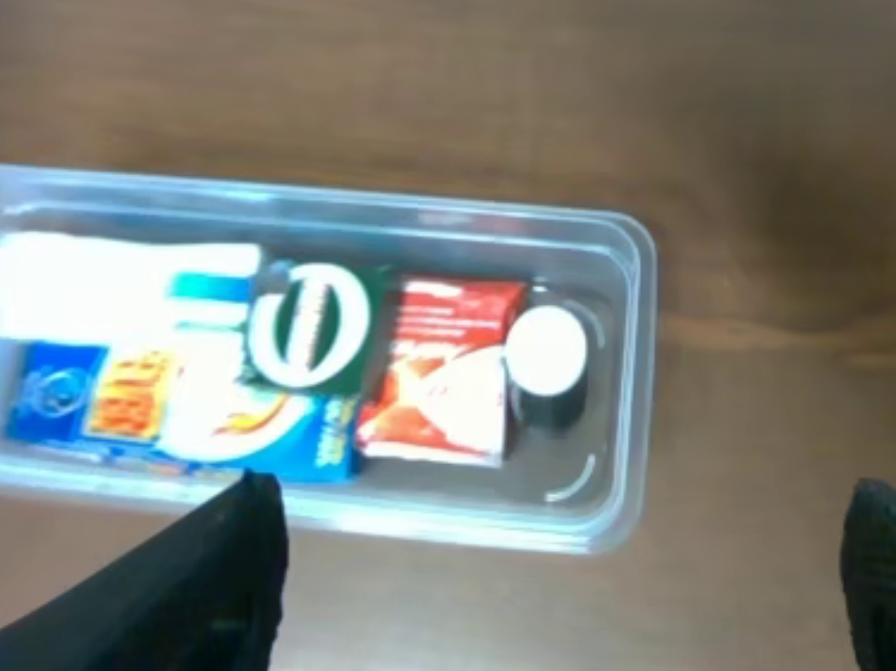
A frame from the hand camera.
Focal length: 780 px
1. How far the fingers are from the white cap at (548, 337)?
[a] 28 centimetres
[b] 41 centimetres
[c] 19 centimetres
[d] 13 centimetres
c
